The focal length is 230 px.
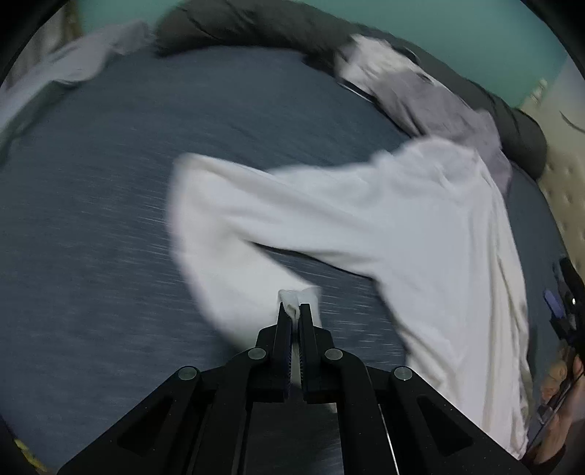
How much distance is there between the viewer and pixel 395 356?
197 millimetres

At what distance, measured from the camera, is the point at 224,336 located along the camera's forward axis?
0.569 ft

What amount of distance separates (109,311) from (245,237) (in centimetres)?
15.9

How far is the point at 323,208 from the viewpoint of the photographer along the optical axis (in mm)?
239

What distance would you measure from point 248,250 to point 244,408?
0.168m

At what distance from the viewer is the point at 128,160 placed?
22.8 cm

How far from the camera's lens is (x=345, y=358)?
7.7cm

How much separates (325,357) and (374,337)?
0.149 m

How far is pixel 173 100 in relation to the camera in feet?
1.000

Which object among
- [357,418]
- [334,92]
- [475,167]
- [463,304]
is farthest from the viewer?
[334,92]

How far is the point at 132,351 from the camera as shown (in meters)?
0.146

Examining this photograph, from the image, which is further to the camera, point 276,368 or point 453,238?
point 453,238

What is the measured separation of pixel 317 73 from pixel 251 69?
17.1 centimetres

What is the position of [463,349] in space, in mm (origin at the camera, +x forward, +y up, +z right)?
(202, -126, 212)

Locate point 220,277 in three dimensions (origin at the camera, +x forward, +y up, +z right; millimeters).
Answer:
(194, -25, -66)

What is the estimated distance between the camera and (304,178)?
26.1 centimetres

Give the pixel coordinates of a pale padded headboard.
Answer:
(563, 190)
